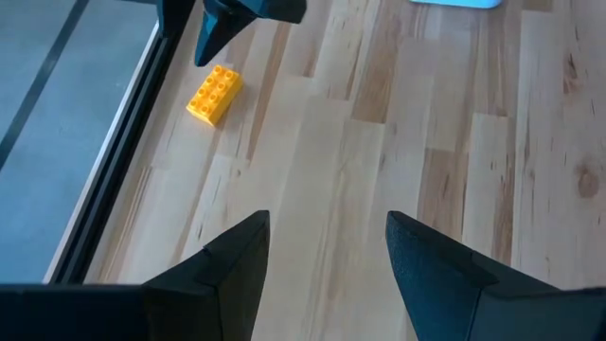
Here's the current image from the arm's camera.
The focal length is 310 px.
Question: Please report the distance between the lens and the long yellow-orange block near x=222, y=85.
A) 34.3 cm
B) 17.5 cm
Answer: A

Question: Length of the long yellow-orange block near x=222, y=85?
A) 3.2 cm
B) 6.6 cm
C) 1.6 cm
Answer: B

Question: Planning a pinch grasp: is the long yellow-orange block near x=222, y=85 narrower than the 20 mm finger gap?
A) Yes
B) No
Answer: B

